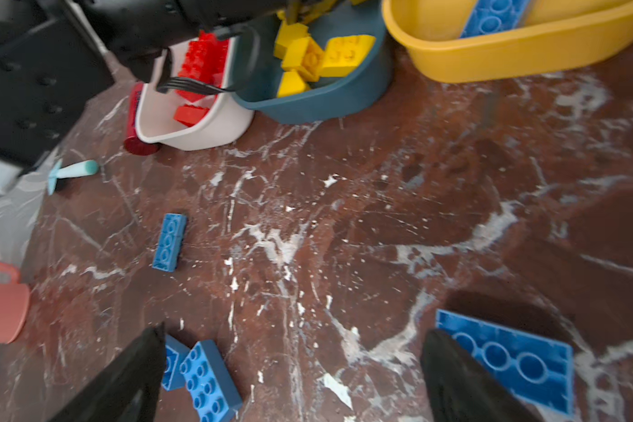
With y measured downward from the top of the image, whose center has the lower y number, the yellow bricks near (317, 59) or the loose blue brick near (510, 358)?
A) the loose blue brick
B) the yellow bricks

B)

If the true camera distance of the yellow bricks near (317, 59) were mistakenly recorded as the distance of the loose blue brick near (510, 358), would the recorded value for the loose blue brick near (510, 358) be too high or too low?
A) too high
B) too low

A)

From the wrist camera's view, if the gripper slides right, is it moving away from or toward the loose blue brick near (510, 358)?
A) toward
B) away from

A)

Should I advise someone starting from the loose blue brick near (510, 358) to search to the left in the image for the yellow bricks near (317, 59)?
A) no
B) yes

B)

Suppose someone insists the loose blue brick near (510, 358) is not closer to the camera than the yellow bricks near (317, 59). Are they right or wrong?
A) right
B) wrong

B)

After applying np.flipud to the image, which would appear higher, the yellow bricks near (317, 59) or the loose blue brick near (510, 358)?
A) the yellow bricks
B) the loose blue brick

B)

